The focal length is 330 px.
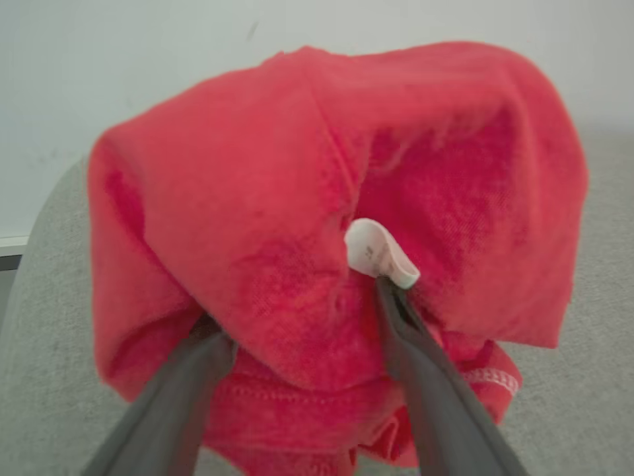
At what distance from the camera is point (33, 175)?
1.181 feet

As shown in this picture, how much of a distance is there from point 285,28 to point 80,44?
0.567ft

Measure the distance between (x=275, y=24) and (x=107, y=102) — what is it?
175mm

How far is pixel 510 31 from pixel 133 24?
13.57 inches

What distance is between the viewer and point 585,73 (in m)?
0.373

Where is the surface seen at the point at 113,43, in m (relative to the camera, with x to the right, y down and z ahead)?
(-0.171, -0.164, 0.277)

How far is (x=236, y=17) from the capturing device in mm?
279

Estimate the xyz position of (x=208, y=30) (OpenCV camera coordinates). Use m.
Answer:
(-0.093, -0.176, 0.284)

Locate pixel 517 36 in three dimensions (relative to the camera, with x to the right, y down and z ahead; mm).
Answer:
(199, -200, 329)

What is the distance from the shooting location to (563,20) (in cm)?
32.1

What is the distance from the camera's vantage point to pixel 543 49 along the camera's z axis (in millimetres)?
343

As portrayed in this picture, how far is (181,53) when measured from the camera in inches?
11.59

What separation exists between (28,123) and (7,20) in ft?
0.317

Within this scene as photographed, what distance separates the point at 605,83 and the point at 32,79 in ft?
2.001

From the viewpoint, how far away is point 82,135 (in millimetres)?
335

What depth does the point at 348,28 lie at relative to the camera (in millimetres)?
302

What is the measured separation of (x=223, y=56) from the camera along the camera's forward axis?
303 mm

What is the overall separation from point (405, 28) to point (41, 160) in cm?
39.9
